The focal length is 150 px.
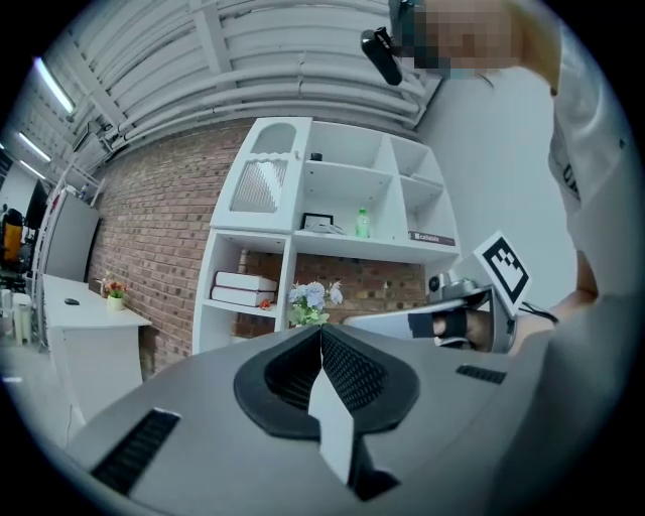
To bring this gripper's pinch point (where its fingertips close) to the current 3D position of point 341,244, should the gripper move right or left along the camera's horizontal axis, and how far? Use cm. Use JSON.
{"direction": "right", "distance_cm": 7.1}

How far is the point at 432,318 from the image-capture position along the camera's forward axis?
0.093 meters

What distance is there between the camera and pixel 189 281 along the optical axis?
71.0cm

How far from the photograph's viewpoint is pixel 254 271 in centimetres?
74.4

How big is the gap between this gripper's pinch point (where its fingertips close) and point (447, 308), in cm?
9.1

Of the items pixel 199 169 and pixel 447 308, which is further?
pixel 199 169

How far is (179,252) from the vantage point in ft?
2.448

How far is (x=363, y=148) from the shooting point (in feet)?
2.498

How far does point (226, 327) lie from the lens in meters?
0.553

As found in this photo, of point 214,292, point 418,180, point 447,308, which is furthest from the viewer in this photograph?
point 418,180

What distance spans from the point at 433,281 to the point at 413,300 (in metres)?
0.767

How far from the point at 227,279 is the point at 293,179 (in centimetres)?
42.5

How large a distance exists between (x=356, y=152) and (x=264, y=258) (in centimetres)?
80.2

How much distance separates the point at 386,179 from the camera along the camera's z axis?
61.5cm

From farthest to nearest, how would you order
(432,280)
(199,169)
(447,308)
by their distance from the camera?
1. (199,169)
2. (432,280)
3. (447,308)

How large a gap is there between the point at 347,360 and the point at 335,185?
73.0 centimetres

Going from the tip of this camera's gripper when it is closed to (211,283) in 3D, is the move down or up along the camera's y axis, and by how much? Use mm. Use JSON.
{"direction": "down", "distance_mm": 56}

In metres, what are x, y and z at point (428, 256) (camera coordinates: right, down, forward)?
(0.486, 0.019, 0.591)

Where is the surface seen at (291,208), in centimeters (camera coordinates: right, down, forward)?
(-9.1, -14.6, 48.7)

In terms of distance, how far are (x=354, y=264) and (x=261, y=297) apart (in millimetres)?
493

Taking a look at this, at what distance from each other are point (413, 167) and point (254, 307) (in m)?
1.159

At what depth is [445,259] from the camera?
58.6 cm

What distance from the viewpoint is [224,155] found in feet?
3.097

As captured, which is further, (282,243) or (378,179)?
(378,179)

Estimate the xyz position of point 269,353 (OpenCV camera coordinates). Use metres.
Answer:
(-0.025, 0.052, 0.067)

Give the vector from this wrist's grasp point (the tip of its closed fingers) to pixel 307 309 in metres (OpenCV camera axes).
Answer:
(-0.045, 0.130, 0.355)
